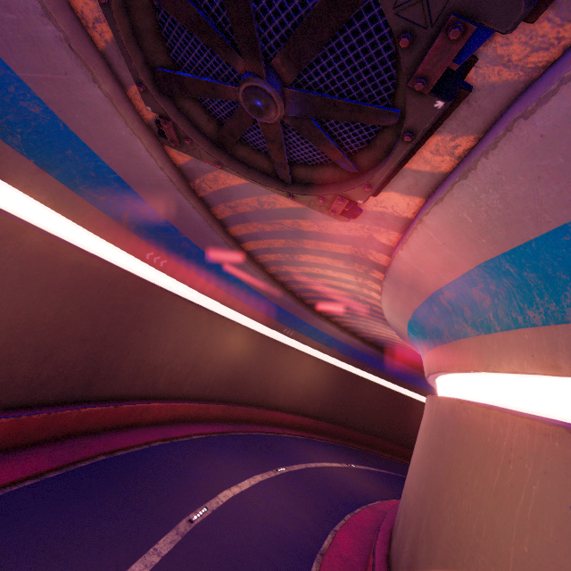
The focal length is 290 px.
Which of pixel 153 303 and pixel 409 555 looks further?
pixel 153 303

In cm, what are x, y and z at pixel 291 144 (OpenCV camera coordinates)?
(14, -329, 669)

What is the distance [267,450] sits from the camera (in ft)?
69.4

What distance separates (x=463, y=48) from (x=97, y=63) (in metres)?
7.21

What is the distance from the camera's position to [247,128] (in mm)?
6375

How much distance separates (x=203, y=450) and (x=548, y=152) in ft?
63.8

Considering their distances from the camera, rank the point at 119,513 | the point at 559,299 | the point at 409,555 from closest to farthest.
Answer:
the point at 559,299, the point at 409,555, the point at 119,513

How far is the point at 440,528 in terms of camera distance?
7262 mm

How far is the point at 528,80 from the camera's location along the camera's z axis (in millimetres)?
3809

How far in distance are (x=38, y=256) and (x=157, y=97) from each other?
741 cm

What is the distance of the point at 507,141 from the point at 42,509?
14592 millimetres

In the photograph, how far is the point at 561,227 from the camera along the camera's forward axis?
4371mm

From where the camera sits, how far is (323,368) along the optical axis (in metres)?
32.9

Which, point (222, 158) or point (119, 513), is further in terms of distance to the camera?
point (119, 513)

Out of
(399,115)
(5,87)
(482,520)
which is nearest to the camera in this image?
(399,115)

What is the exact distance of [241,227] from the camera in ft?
46.0

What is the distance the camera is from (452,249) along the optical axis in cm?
655

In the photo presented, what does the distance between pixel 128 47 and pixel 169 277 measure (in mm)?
12547

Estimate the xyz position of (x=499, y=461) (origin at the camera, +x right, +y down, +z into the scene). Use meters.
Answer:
(4.54, 3.75, 6.07)

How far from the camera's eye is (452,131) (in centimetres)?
503

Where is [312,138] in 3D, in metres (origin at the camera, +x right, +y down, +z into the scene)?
(0.56, -3.03, 5.90)

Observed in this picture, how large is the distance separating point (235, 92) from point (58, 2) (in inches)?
142

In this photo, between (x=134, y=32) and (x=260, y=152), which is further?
(x=260, y=152)
